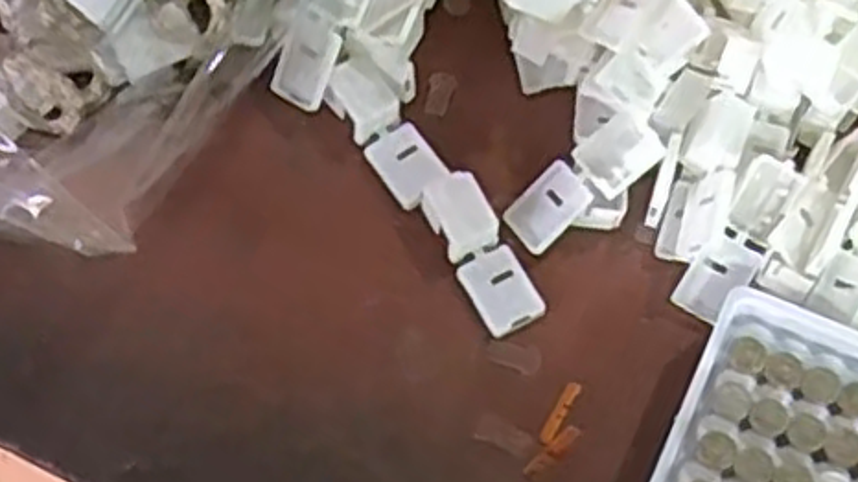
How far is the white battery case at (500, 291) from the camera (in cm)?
34.3
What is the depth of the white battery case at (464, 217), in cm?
34.8
